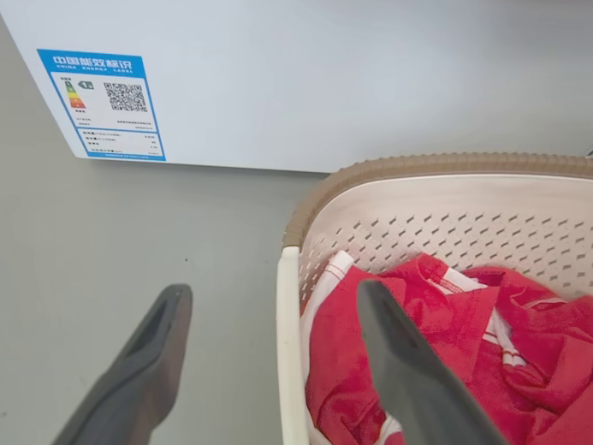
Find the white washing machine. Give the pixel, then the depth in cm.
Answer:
(335, 39), 30.9 cm

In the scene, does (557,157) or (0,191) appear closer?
(557,157)

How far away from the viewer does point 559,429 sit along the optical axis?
0.267m

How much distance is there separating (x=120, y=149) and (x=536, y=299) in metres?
0.391

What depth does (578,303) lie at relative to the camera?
331 mm

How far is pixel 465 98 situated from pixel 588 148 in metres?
0.145

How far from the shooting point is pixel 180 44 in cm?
31.0

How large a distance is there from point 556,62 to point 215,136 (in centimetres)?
27.5

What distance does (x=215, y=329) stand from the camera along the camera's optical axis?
14.03 inches

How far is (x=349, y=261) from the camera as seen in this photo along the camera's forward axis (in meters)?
0.319

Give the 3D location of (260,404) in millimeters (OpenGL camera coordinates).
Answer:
(-30, -148, -327)

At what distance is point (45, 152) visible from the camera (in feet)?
1.404

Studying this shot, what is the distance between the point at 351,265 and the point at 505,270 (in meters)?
0.146

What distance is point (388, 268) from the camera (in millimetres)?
371

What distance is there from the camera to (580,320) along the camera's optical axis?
32.4cm

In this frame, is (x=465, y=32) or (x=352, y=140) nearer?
(x=465, y=32)

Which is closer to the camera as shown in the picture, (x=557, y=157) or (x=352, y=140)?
(x=557, y=157)

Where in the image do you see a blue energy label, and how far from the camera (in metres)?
(101, 104), 0.345 metres

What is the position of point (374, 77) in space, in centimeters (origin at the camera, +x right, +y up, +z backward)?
(5.9, 11.0, -33.3)
